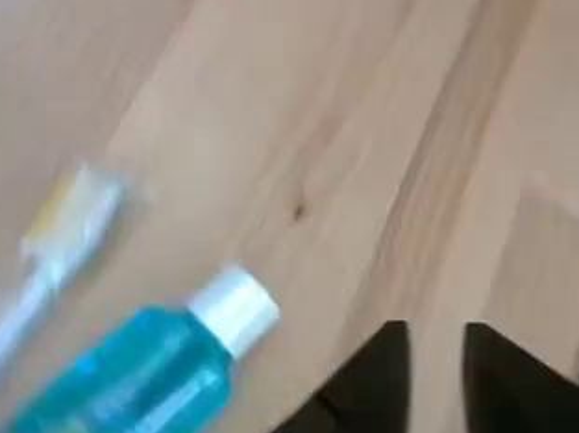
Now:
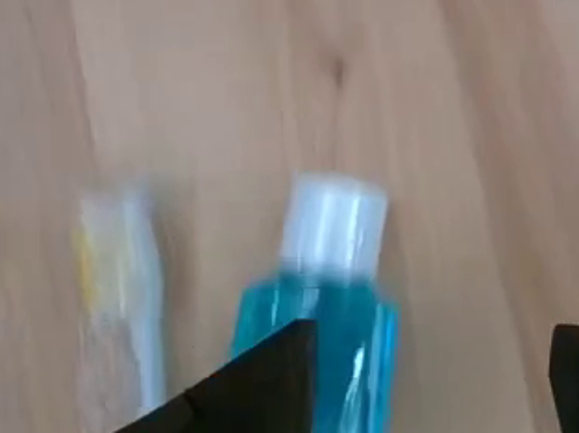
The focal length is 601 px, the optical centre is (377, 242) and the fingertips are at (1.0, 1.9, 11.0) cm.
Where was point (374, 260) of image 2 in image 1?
[243, 350]
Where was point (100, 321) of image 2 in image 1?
[28, 244]
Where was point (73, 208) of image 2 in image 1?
[71, 163]
